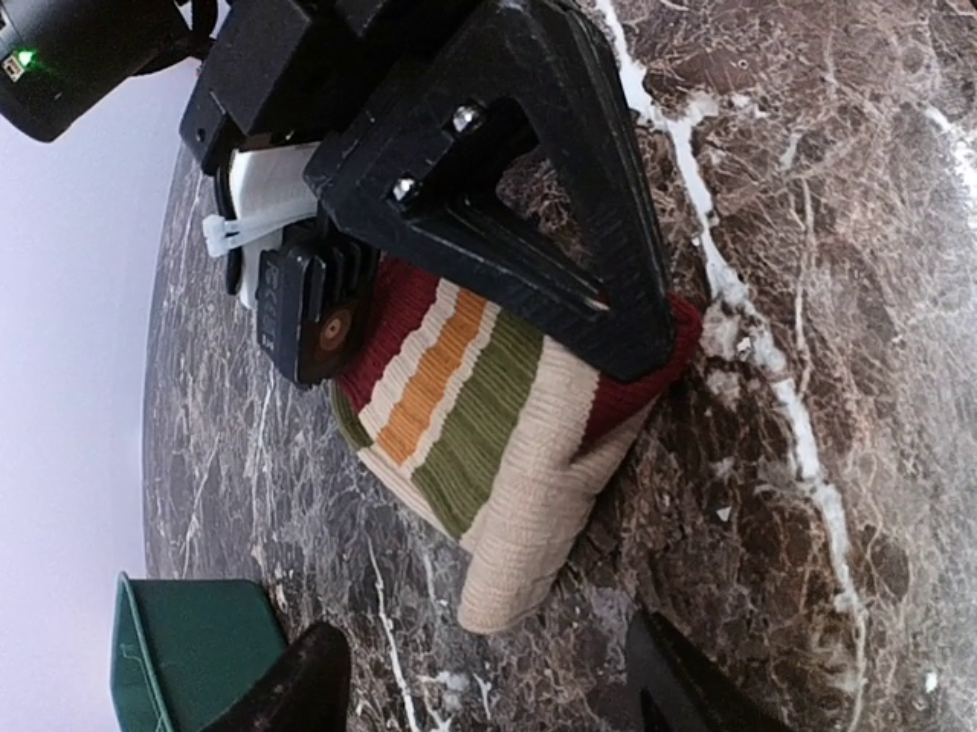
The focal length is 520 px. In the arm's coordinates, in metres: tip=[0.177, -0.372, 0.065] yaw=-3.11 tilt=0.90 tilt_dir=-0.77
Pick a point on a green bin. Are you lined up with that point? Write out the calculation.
Green bin: at (194, 641)
Spot straight below the gripper: (620, 587)
Gap right in the image ≈ -0.197 m
Gap up in the image ≈ -0.058 m
Image right, in the arm's axes = (cos(yaw), sin(yaw)) = (cos(-3.11), sin(-3.11)) = (-1.000, -0.032)
Image up, in the arm's axes = (-sin(yaw), cos(yaw)) = (0.032, -1.000)
Move = gap right * image right + gap up * image up = -0.197 * (-1.000, -0.032) + (-0.058) * (0.032, -1.000) = (0.195, 0.064) m
New position = tip + move = (0.177, -0.372) + (0.195, 0.064) = (0.372, -0.308) m
Length of the move = sqrt(0.195^2 + 0.064^2) = 0.205 m
Lined up (within 0.02 m)? 0.205 >= 0.02, so no
